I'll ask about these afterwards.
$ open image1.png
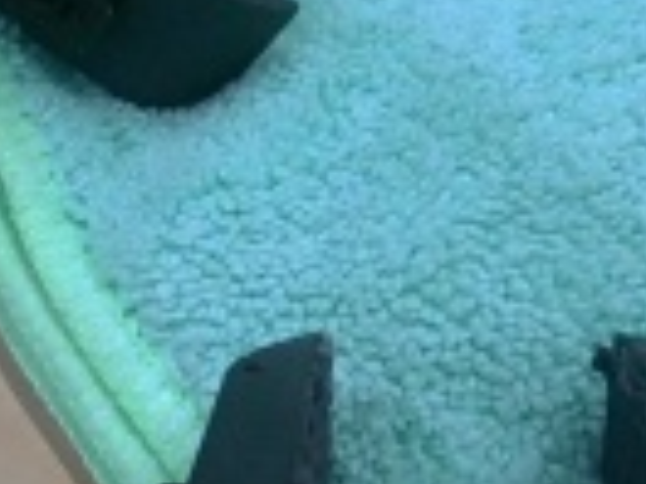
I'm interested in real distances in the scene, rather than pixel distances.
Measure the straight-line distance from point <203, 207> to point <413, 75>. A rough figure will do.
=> It comes to 30 mm.
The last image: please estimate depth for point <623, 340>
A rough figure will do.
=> I'd estimate 93 mm.
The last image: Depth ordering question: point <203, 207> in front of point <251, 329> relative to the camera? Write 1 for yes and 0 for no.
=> 0
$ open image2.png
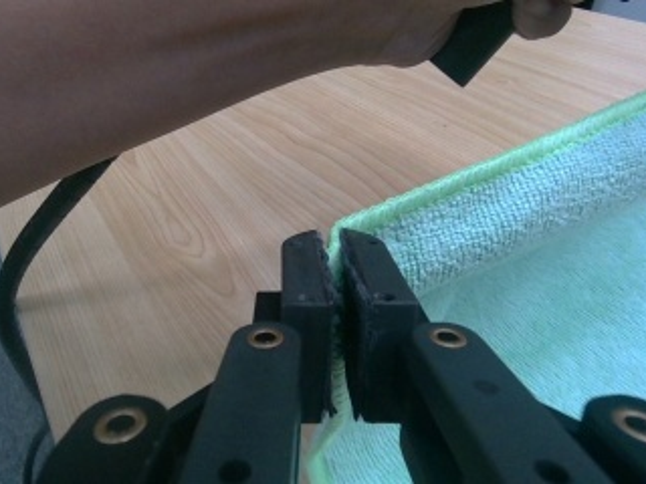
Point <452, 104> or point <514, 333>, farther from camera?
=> Point <452, 104> lies farther out.
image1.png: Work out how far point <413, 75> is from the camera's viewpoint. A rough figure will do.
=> Approximately 133 mm.
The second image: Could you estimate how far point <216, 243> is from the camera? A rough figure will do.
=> It's roughly 259 mm from the lens.
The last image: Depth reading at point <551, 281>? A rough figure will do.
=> Point <551, 281> sits about 226 mm away.
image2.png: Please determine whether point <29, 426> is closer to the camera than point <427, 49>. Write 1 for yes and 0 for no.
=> 0
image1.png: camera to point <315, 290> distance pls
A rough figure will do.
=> Roughly 108 mm from the viewpoint.
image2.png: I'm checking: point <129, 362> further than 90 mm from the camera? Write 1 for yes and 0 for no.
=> 1
